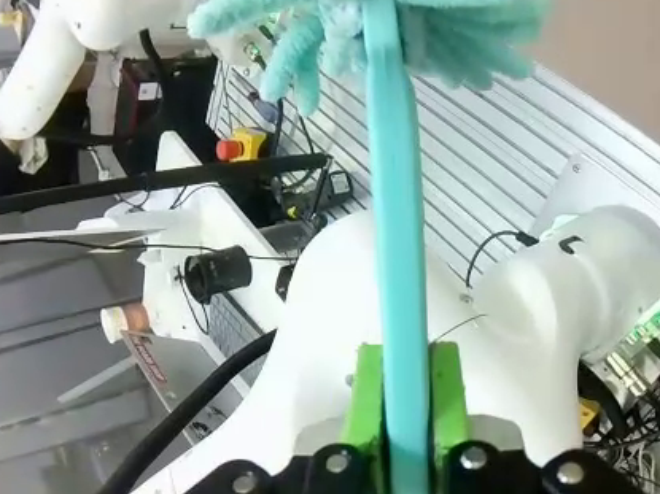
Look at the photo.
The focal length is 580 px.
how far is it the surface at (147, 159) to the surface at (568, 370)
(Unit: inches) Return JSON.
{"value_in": 92.4}

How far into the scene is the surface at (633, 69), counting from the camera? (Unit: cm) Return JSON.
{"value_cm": 42.6}

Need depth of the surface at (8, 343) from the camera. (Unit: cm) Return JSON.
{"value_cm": 324.1}

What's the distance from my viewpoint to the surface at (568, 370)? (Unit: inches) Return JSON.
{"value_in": 15.5}

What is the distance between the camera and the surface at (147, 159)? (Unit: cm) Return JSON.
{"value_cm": 246.4}

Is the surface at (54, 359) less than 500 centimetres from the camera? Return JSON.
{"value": true}

